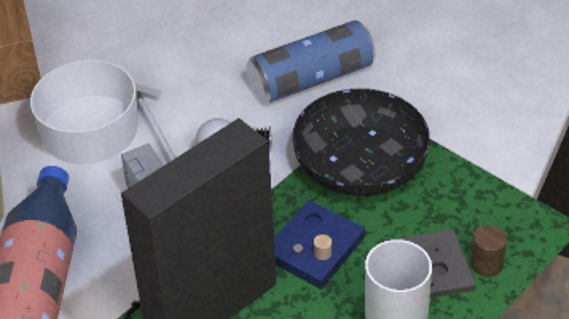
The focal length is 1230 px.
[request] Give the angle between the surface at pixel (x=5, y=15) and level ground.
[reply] 0°
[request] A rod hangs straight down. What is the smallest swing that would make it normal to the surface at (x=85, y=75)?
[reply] 86°
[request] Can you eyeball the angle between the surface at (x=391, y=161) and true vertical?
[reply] 90°
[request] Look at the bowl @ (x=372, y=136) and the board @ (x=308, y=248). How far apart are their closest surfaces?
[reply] 0.019 m
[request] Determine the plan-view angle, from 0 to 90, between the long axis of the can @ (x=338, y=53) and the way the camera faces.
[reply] 65°
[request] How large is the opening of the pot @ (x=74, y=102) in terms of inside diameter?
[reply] 0.106 m
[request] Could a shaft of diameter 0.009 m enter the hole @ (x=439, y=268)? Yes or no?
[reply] yes
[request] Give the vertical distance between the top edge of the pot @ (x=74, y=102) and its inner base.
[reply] 0.048 m
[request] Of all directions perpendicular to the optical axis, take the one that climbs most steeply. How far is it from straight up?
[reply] 46°
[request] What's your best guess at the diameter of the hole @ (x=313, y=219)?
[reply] 0.017 m
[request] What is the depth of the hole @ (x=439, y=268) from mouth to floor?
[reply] 0.007 m
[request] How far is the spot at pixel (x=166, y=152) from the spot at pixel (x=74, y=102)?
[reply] 0.137 m
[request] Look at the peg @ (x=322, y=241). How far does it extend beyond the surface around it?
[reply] 0.016 m
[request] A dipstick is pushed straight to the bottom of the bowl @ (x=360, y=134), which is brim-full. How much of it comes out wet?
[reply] 0.033 m
